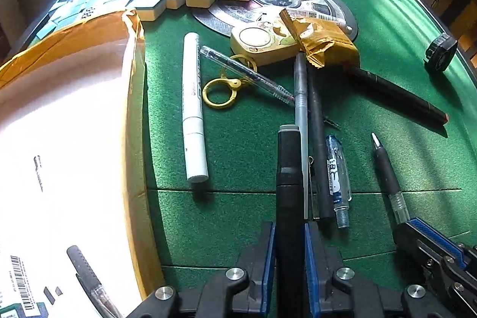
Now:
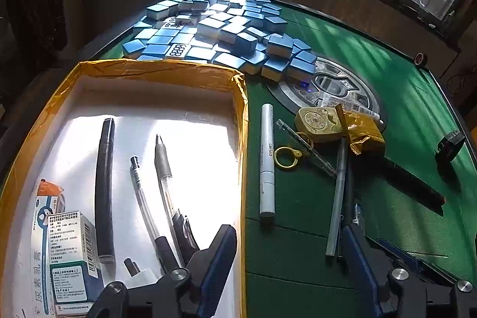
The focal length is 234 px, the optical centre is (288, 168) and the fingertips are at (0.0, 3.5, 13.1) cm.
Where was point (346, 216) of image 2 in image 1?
[317, 156]
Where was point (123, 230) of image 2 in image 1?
[41, 248]
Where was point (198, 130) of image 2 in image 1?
[94, 92]
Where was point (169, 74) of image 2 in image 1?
[58, 47]
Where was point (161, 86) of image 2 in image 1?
[53, 65]
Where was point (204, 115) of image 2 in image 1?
[100, 74]
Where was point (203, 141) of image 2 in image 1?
[97, 105]
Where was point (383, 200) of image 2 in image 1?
[368, 124]
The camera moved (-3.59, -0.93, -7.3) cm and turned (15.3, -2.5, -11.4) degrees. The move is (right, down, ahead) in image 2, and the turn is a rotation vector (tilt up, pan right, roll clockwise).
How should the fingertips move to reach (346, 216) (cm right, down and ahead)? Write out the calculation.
In image 1: (317, 156)
Lens distortion: too large to triangulate
Depth by eye ≈ 22.9 cm
Right of the camera ≈ 5.9 cm
Down from the camera ≈ 4.8 cm
From the fingertips = (right, down, depth) − fingertips = (5.9, 4.8, 22.9) − (0.0, 3.5, 13.1) = (5.9, 1.3, 9.8) cm
Is that point where the fingertips would close? no
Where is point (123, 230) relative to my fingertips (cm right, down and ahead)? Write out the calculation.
In image 1: (41, 248)
Lens distortion: too large to triangulate
Depth by eye ≈ 15.3 cm
Right of the camera ≈ -13.6 cm
Down from the camera ≈ 5.1 cm
From the fingertips = (right, down, depth) − fingertips = (-13.6, 5.1, 15.3) − (0.0, 3.5, 13.1) = (-13.6, 1.6, 2.2) cm
Is that point where the fingertips would close? no
